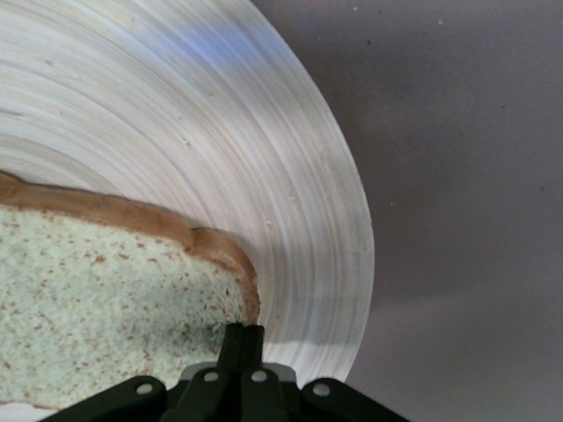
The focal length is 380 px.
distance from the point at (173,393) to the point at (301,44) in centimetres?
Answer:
13.1
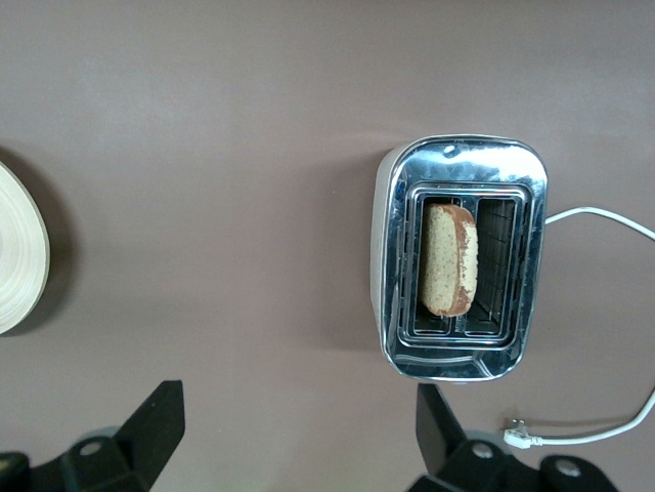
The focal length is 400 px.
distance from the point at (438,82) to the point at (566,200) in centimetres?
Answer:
24.0
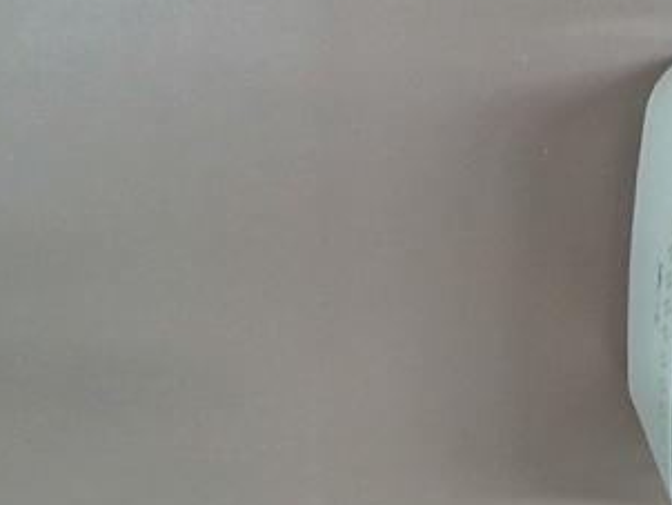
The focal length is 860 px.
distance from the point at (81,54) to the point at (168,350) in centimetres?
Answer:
19.7
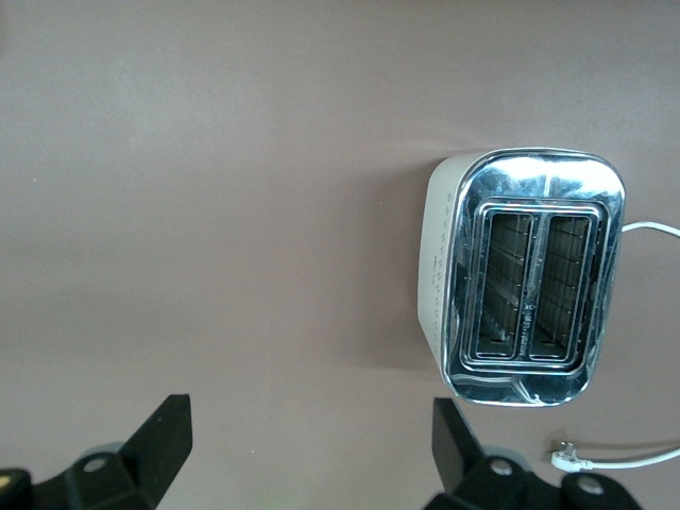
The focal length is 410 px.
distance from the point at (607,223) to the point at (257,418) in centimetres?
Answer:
51.9
